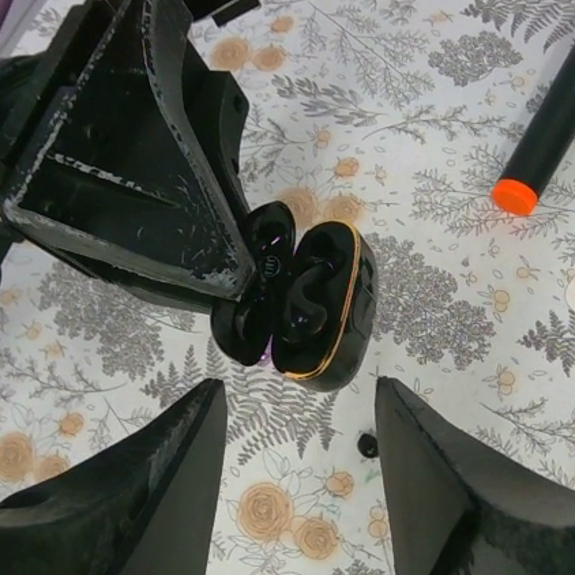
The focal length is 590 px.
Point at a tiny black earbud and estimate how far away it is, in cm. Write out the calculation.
Location: (303, 309)
Opposite edges: (302, 342), (308, 268)
Size in pixels = √((308 − 302)² + (342 − 268)²) = 74 px
Real size ≈ 2.3 cm
Distance = focal length × real size / size in pixels = 590 × 2.3 / 74 = 18.3 cm
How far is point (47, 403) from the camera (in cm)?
48.0
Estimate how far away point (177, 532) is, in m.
0.097
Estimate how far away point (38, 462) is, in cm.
46.5
